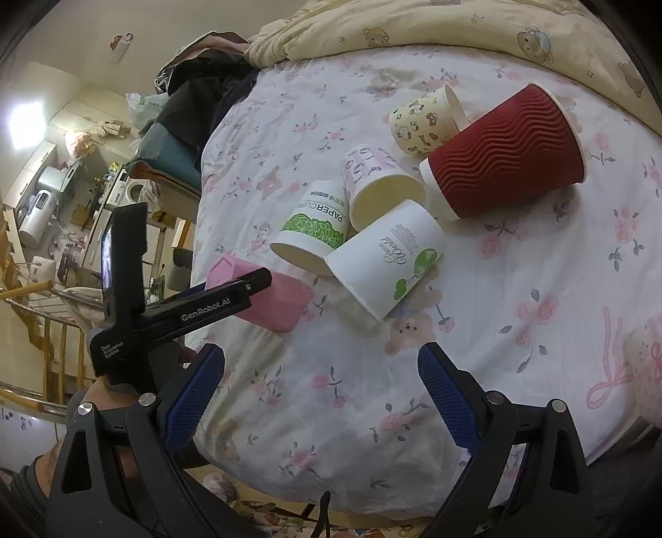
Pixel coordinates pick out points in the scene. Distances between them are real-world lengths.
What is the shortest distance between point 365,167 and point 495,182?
0.346 feet

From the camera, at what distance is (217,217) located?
44.3 centimetres

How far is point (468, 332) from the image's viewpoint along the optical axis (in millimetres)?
163

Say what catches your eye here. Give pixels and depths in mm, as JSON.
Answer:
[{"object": "cup", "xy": [273, 300], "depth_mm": 247}]

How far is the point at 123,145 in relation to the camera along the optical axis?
6.673 ft

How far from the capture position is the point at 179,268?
1.41m

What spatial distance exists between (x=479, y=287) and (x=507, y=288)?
2.4 cm

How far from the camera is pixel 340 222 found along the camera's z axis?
23.7 cm

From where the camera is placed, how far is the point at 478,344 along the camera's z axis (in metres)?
0.15

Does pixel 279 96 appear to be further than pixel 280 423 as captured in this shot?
Yes

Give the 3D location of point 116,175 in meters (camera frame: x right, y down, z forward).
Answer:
(-2.306, -1.130, 2.020)

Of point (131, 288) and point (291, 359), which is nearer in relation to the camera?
point (131, 288)

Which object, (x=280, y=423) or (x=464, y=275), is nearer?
(x=464, y=275)

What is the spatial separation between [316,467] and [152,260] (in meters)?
2.72

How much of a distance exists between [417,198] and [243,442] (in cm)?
31.8

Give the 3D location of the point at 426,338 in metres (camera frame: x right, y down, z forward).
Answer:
(0.083, 0.049, 0.184)

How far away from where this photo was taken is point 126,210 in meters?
0.13

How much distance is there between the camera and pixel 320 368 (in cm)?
23.8
